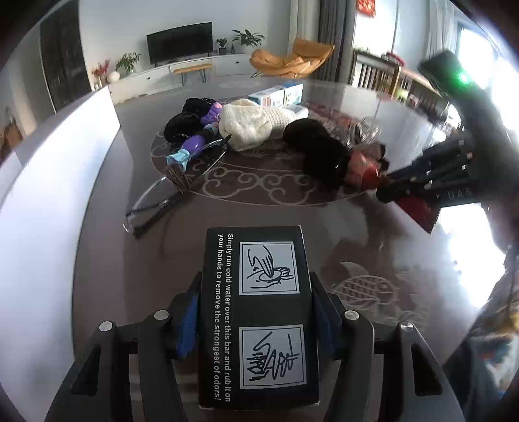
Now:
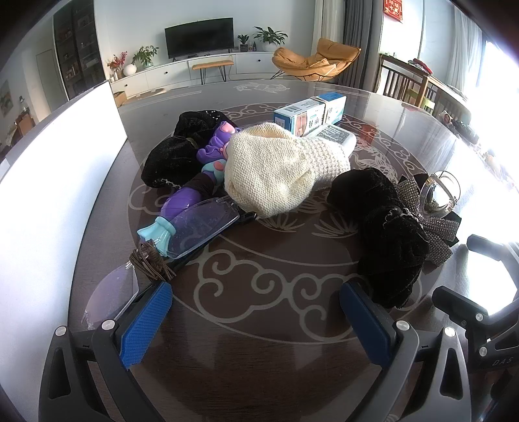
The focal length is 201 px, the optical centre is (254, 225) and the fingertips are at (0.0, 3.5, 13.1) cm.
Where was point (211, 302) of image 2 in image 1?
[213, 189]
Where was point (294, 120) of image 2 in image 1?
[261, 100]
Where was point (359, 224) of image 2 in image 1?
[305, 152]
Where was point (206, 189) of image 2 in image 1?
[208, 136]
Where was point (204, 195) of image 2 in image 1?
[207, 140]
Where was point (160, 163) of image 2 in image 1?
[177, 123]
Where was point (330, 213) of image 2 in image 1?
[286, 148]
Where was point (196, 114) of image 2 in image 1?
[197, 99]
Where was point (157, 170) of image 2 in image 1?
[176, 128]
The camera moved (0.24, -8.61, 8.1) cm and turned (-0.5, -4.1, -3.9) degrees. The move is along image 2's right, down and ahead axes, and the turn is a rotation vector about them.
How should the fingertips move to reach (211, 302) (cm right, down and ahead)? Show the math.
In image 1: (213, 189)
Lens distortion: small
Corrected for the turn = (213, 189) rotated by (0.5, 4.1, 3.9) degrees = (230, 185)
Disparity in y = 185 - 302 = -117 px
Pixels from centre = 185 - 225 = -40 px
Depth = (focal length * move down - pixels from centre * move ahead) / disparity = (201 * (-8.61) - (-40) * 8.1) / (-117) = (-1730.61 - (-324)) / (-117) = -1406.61 / (-117) = 12.0 cm
Right of the camera: about -2.8 cm
Down from the camera: about 5.0 cm
Offset = (right, down, depth) - fingertips = (-2.8, 5.0, 12.0) - (0.0, 3.5, 13.1) = (-2.8, 1.5, -1.1) cm
Between the fingers? maybe
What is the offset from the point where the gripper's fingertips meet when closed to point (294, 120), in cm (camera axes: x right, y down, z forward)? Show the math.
In image 1: (261, 100)
Lens distortion: too large to triangulate
Depth by eye: about 17.3 cm
Right of the camera: about 3.9 cm
Down from the camera: about -10.1 cm
Offset = (right, down, depth) - fingertips = (3.9, -10.1, 17.3) - (0.0, 3.5, 13.1) = (3.9, -13.6, 4.2) cm
Between the fingers? no
